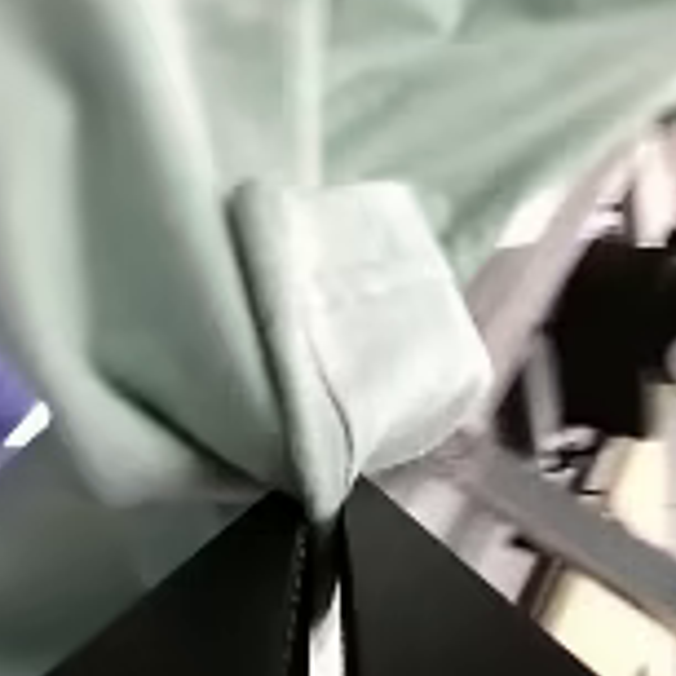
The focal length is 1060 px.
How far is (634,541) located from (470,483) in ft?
0.319

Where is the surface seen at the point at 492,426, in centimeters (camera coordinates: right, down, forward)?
(10.3, 5.9, 70.8)

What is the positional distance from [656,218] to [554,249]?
0.234m

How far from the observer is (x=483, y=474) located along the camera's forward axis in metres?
0.620

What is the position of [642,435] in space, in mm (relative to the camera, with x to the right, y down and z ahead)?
(218, 70, 763)

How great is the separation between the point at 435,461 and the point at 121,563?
1.679 ft

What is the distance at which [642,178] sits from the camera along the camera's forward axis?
876 millimetres

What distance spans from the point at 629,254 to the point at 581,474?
0.737 feet

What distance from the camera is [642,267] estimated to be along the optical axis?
2.357 ft

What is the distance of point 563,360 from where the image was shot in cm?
75.3

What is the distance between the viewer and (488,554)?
762 millimetres

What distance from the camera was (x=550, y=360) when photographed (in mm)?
762

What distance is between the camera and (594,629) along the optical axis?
93.3cm

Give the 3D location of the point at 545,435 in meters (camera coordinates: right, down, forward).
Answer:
(0.156, 0.073, 0.799)

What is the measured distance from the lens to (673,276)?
0.711 meters

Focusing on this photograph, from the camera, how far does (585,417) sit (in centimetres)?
78.6
